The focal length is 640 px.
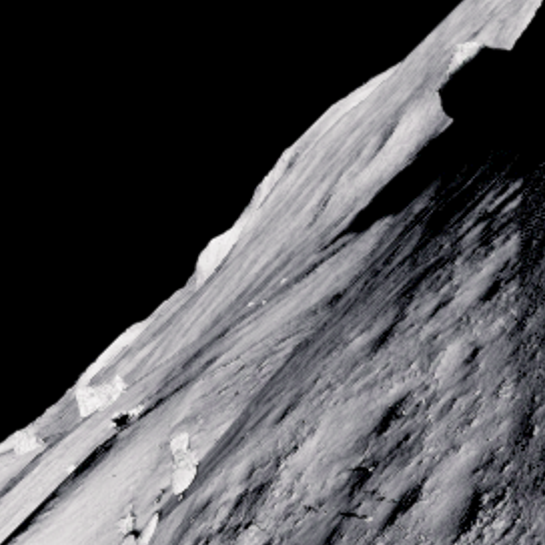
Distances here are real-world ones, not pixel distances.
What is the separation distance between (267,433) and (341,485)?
3074 mm

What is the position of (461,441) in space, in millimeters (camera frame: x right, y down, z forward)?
(1807, 1704, 6864)

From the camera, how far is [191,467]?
1280cm

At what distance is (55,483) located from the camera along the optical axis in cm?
2946

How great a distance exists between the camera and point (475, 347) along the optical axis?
8370mm

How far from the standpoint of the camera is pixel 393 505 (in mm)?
6901

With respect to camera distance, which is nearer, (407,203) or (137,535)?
(137,535)

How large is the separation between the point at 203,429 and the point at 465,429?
9.94 metres

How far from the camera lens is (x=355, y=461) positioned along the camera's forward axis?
27.7 ft

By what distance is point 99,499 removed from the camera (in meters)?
17.0

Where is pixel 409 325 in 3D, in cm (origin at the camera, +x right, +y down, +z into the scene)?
(202, 85, 1055)

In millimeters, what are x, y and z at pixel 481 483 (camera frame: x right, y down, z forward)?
(1747, 1853, 6022)

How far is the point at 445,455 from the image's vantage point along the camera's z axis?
6893mm

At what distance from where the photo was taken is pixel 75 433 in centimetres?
3638

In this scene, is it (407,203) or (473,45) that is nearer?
(407,203)

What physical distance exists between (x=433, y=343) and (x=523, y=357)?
6.93 ft

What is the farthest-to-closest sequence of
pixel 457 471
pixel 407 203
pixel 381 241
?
1. pixel 407 203
2. pixel 381 241
3. pixel 457 471

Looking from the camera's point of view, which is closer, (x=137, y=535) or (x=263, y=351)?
(x=137, y=535)

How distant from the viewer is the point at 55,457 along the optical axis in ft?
115

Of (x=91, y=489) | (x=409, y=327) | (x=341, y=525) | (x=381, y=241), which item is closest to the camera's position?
(x=341, y=525)

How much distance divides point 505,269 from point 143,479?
10384 mm

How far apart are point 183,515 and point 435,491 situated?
20.5ft

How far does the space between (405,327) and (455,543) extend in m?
5.19
